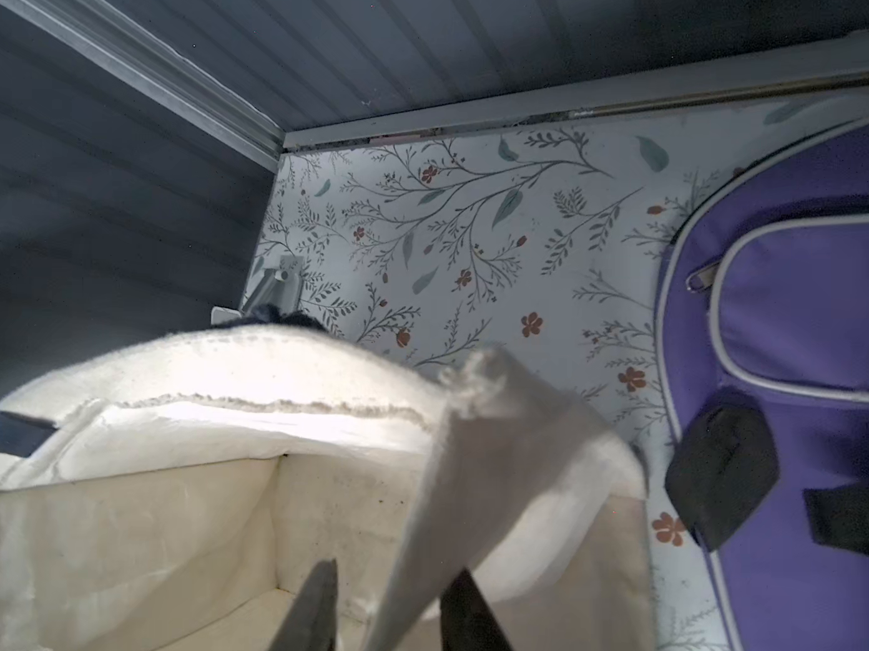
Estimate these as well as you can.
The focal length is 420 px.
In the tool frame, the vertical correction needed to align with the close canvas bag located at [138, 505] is 121 millimetres down.
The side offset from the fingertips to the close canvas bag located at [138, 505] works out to 169 millimetres to the left.
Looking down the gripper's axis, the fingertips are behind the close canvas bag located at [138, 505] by 139 millimetres.
